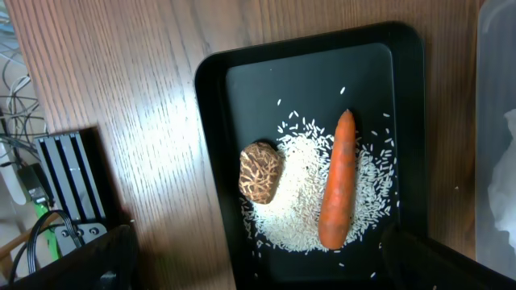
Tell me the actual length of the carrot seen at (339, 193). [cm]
13 centimetres.

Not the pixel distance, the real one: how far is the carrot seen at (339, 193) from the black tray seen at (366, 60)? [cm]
13 centimetres.

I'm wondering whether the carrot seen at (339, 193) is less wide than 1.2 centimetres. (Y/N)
N.

